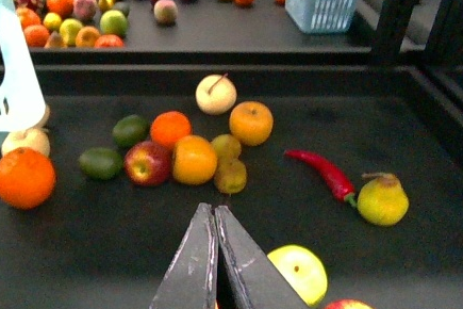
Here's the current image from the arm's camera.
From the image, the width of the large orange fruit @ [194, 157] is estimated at 76 millimetres.
